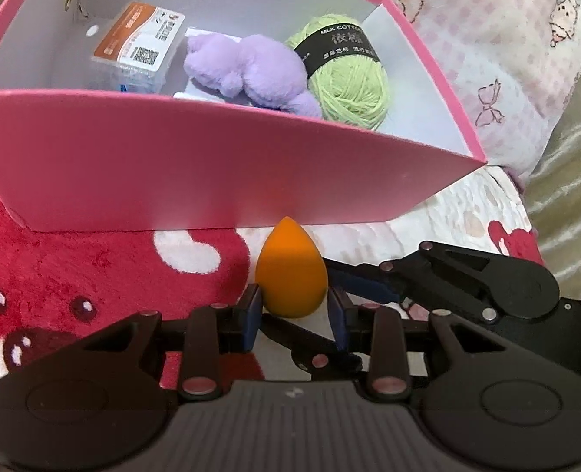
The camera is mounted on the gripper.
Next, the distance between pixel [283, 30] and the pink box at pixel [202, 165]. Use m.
Approximately 0.23 m.
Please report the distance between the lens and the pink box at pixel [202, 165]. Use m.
Maybe 0.12 m.
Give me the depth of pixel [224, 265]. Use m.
About 0.19 m.
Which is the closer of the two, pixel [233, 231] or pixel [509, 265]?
Closer: pixel [509, 265]
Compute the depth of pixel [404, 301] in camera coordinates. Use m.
0.18 m from the camera.
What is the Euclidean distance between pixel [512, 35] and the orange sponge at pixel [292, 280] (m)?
Around 0.44 m, point to point.
